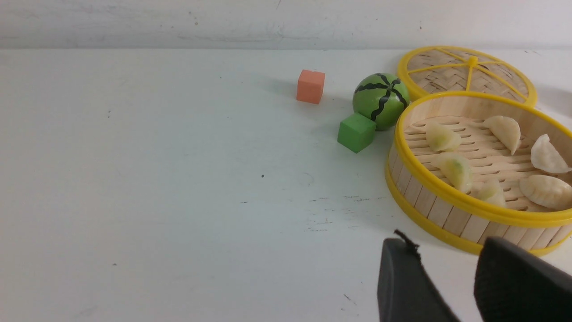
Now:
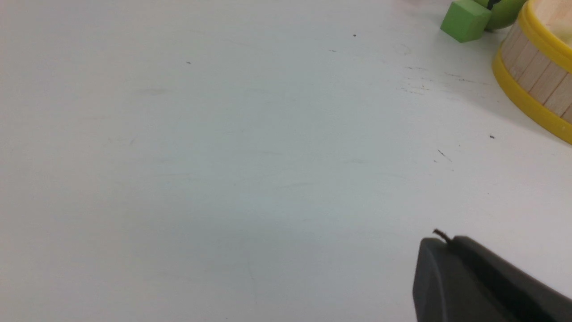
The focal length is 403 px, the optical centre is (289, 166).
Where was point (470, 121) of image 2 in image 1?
[369, 250]
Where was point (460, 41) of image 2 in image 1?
[355, 152]
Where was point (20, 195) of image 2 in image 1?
out of view
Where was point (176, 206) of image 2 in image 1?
out of view
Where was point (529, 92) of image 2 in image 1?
[414, 206]
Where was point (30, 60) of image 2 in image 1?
out of view
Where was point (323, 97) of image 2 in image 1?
[241, 265]
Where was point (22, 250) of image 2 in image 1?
out of view
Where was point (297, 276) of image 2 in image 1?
out of view
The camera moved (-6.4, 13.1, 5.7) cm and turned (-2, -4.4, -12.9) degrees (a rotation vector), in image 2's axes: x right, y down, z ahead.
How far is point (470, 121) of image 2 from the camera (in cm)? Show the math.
Match in image 1: (369, 250)
Lens distortion: small
Without the rotation = (369, 250) rotated by (2, 4.4, 12.9) degrees = (381, 256)
Shift in y = 256 − 121 = 135 px
Pixels from centre = 256 − 166 = 90 px
Depth = (focal length × move down − pixels from centre × move ahead) ÷ shift = (403 × 13.1 − 90 × 5.7) ÷ 135 = (5279.3 − 513) ÷ 135 = 4766.3 ÷ 135 = 35.3 cm
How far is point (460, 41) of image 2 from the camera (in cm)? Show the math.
Match in image 1: (355, 152)
Lens distortion: small
Without the rotation = (355, 152) rotated by (2, 4.4, 12.9) degrees = (390, 157)
Shift in y = 157 − 41 = 116 px
Pixels from centre = 157 − 166 = -9 px
Depth = (focal length × move down − pixels from centre × move ahead) ÷ shift = (403 × 13.1 − (-9) × 5.7) ÷ 116 = (5279.3 − (-51.3)) ÷ 116 = 5330.6 ÷ 116 = 46.0 cm
